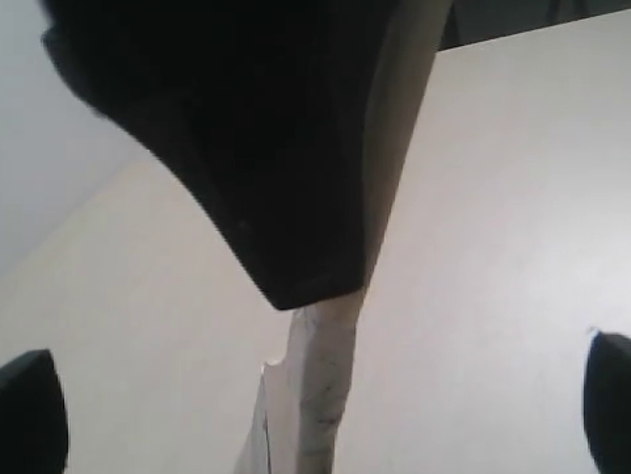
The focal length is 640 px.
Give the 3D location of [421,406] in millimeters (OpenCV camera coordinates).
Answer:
(46, 73, 283)

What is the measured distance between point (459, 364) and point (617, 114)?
25.2cm

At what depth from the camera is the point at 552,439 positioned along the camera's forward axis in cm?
25.1

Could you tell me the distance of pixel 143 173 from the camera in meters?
0.645

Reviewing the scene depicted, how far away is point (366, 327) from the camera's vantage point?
0.338 meters

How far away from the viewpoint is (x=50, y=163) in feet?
1.979

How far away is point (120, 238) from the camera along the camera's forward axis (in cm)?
53.1

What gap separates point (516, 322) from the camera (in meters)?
0.309

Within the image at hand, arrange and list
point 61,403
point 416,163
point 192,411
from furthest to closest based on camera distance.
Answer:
point 416,163, point 192,411, point 61,403

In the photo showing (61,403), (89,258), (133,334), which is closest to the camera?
(61,403)

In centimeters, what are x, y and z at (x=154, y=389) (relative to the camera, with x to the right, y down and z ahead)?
(-8.6, 8.1, 35.0)

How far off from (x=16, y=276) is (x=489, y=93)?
423mm

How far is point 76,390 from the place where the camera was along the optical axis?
1.217ft

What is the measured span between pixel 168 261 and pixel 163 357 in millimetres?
112

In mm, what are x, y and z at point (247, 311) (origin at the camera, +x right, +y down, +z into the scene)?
(-41, 44, 385)

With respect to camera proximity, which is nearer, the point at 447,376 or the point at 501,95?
the point at 447,376

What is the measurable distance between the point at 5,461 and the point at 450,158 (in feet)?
1.342

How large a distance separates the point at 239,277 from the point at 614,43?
0.388 meters

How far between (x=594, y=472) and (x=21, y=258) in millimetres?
485

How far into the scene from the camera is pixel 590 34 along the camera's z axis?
0.595 meters

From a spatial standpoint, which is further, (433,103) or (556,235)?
(433,103)

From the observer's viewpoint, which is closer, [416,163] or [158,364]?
[158,364]

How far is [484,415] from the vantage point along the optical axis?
269 millimetres
